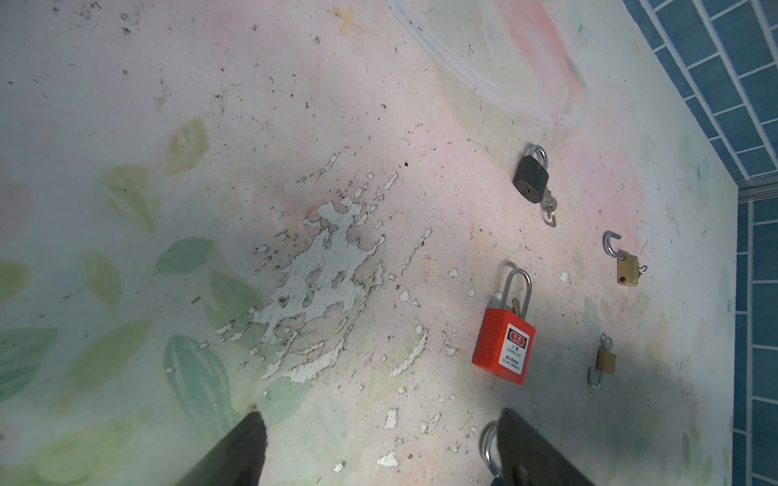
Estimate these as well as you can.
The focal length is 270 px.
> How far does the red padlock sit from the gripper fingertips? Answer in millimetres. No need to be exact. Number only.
153
